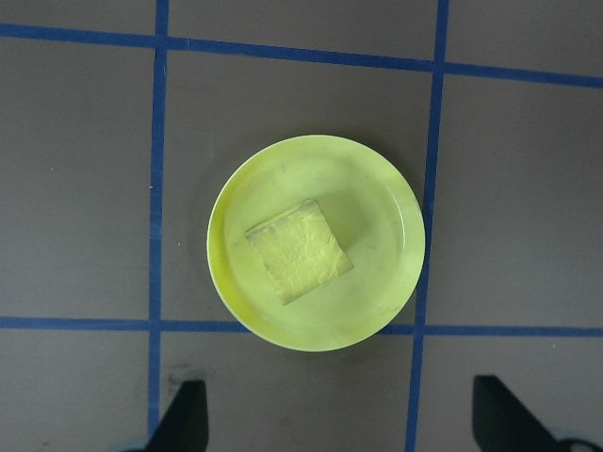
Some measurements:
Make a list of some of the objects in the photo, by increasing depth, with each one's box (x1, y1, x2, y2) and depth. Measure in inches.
yellow square block: [246, 200, 353, 304]; 15.1 in
yellow plate: [207, 136, 425, 351]; 15.2 in

